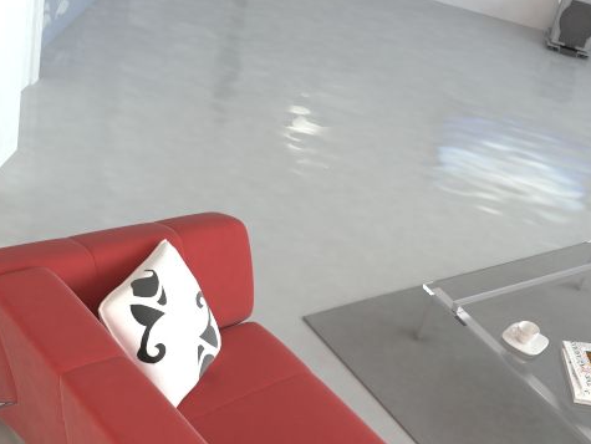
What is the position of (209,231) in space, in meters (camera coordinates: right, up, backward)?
(-0.27, -0.03, -3.48)

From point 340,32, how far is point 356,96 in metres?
0.85

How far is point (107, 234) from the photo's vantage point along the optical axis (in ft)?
11.0

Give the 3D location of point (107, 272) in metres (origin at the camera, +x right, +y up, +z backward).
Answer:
(-0.55, -0.15, -3.24)

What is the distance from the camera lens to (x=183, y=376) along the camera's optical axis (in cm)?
319

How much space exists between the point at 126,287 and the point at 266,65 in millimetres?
3293

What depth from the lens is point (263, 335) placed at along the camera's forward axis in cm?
356

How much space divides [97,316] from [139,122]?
7.48 ft

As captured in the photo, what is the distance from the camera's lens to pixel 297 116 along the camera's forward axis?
5.77 meters

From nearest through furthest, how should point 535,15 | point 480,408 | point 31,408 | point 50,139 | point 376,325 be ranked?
point 31,408
point 480,408
point 376,325
point 50,139
point 535,15

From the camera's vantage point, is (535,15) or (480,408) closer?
(480,408)

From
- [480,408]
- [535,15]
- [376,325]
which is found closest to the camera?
[480,408]

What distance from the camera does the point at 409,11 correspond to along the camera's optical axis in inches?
290

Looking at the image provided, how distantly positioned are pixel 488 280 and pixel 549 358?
18.4 inches

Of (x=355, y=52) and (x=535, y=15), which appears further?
(x=535, y=15)

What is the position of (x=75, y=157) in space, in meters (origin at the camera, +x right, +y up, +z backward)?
(-0.98, 0.29, -5.00)

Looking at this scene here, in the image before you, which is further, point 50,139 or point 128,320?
point 50,139

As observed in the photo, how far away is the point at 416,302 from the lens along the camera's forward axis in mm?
4542

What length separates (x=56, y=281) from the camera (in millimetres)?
3044

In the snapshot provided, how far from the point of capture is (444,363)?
4246 mm

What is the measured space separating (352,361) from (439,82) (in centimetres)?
278

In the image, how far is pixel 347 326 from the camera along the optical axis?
14.2 feet

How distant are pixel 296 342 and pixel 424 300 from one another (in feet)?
2.18
